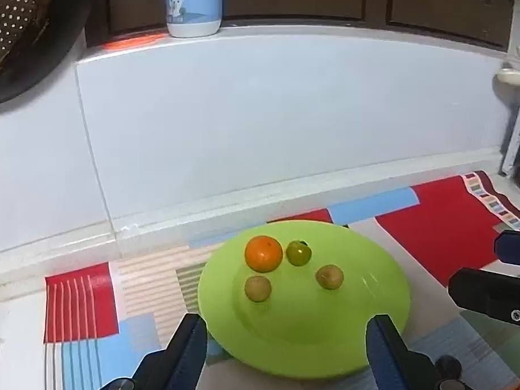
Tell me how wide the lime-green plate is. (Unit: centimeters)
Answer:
21
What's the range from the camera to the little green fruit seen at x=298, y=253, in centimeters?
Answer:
38
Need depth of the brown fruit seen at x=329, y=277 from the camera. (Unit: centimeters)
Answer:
36
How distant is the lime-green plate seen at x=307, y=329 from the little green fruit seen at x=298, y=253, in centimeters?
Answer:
9
